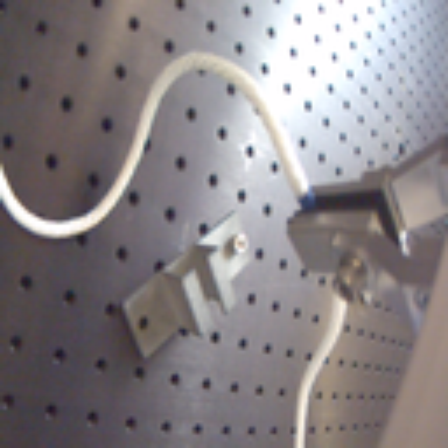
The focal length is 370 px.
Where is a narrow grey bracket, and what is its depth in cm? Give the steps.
Pixel: (176, 299)
Edge pixels: (137, 338), (246, 251)
Span in the image = sqrt((246 - 137)**2 + (338 - 251)**2) = 139 px
Real span ~ 8.4 cm
Distance = focal length * real span / span in the image = 370 * 8.4 / 139 = 22.4 cm
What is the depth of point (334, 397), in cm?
32.4
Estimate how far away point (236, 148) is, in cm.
24.4
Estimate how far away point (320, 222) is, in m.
0.124
